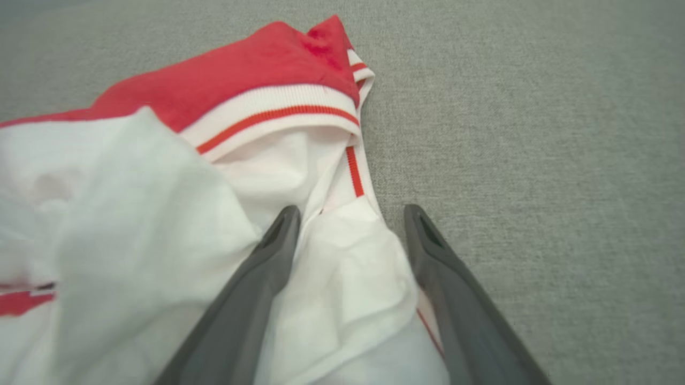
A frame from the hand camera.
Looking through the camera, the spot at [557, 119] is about 12.3 centimetres away.
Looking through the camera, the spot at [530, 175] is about 10.9 centimetres away.
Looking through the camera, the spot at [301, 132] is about 9.9 centimetres away.
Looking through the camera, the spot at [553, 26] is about 16.2 centimetres away.
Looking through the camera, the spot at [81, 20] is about 21.0 centimetres away.
